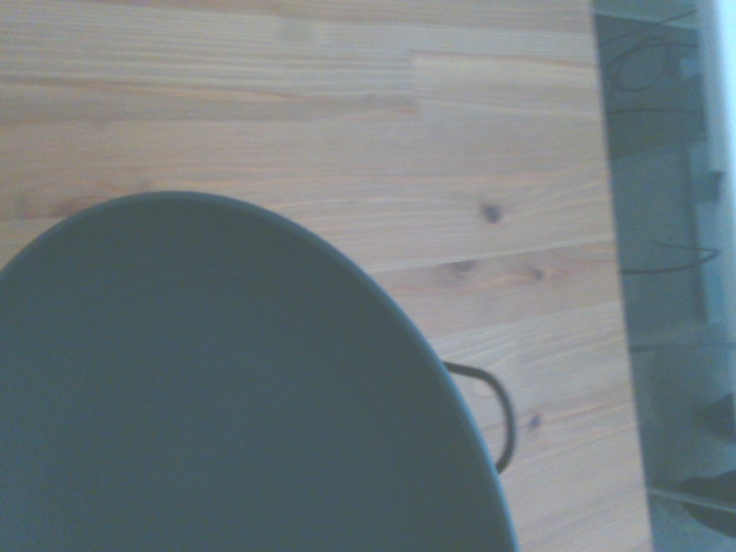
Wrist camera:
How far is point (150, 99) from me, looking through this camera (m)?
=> 0.359 metres.
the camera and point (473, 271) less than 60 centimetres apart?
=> Yes.
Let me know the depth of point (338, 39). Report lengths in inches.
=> 16.8 inches.
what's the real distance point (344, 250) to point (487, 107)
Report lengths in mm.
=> 160 millimetres.
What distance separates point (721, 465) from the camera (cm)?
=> 182.9 centimetres.
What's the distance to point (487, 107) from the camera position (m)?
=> 0.488 metres.
